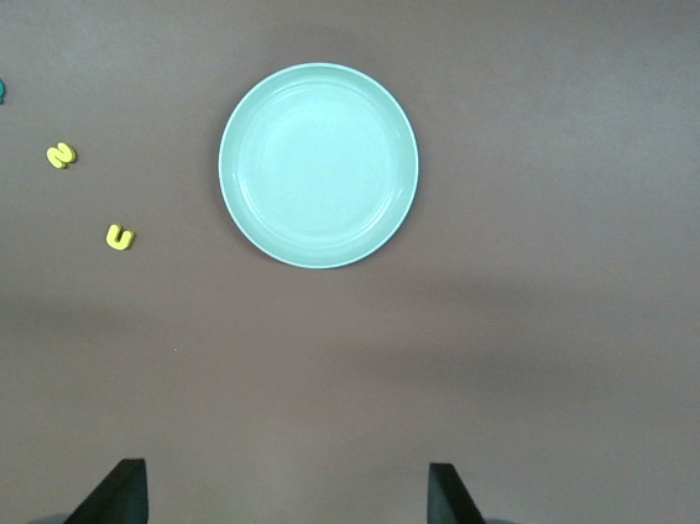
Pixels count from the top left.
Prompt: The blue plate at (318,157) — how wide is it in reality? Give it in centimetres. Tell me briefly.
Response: From the image, the width of the blue plate at (318,157) is estimated at 19.7 centimetres.

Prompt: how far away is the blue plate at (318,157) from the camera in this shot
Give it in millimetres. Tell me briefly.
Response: The blue plate at (318,157) appears at a camera distance of 491 millimetres.

